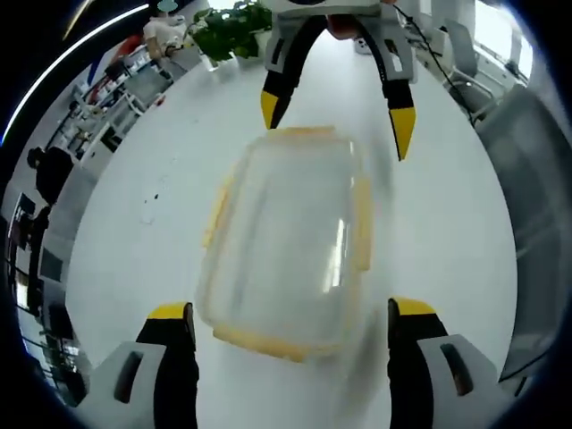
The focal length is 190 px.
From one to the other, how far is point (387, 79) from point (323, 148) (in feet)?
0.466

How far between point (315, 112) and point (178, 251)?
0.299 meters

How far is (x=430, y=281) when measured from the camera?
5.64 inches

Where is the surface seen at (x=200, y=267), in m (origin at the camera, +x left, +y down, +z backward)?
(0.107, 0.062, -0.201)

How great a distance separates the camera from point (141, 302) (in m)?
0.194

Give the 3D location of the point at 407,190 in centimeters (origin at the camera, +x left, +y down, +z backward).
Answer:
(-13.7, -2.8, -19.0)

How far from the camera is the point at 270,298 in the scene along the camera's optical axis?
0.171m

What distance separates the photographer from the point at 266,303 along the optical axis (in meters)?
0.170

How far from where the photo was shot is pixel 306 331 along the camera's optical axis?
151 millimetres

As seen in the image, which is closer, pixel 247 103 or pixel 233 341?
pixel 233 341

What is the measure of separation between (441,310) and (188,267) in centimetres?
28.9

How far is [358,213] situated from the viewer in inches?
7.57

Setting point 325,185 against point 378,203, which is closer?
point 378,203

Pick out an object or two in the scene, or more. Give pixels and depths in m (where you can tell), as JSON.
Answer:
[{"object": "potted plant", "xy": [231, 29]}, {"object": "food container", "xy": [286, 237], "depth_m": 0.197}, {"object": "desk", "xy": [161, 206], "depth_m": 0.265}]

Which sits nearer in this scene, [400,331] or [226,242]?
[400,331]

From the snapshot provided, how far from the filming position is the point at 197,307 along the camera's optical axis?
18.0 cm

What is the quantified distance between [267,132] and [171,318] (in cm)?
27.9

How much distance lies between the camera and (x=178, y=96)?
53.9 cm
